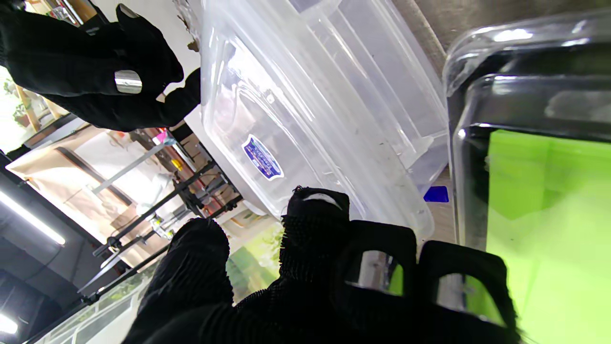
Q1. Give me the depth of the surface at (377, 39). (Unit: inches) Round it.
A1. 6 inches

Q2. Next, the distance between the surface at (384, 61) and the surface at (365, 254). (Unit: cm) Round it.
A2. 11 centimeters

